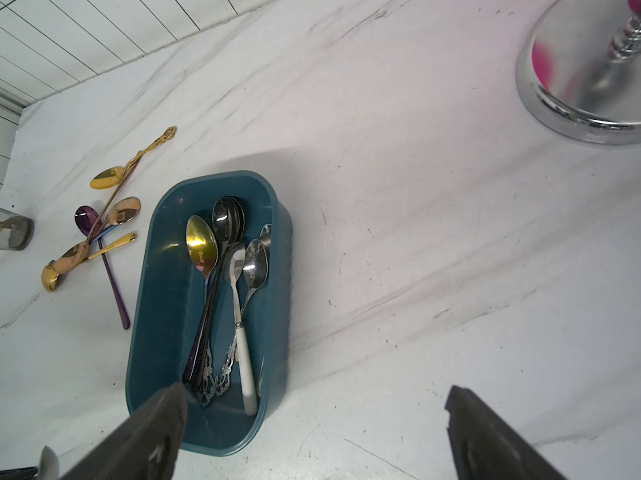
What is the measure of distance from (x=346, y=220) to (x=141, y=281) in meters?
0.231

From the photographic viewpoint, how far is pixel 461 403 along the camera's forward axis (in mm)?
92

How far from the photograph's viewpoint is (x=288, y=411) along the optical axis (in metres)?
0.304

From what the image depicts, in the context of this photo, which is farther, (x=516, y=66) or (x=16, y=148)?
(x=16, y=148)

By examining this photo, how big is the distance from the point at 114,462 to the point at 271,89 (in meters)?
0.416

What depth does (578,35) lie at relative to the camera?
26.3 centimetres

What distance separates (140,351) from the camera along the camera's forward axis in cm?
31.0

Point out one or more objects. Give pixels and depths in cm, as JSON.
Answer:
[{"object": "dark teal tub", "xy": [168, 300], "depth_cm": 34.5}]

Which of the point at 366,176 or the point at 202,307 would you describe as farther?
the point at 202,307

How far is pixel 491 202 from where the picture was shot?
27.9 cm

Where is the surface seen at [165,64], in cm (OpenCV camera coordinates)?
(-26.6, -28.1, 50.0)

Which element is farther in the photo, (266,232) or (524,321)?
(266,232)

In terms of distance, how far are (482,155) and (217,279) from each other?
31.0 cm

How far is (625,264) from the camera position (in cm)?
23.7

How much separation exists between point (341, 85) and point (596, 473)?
40.1 cm

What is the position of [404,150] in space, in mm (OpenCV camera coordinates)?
(89, -89, 319)

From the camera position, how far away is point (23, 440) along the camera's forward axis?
42.9cm

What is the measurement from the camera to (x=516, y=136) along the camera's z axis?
28.4 cm
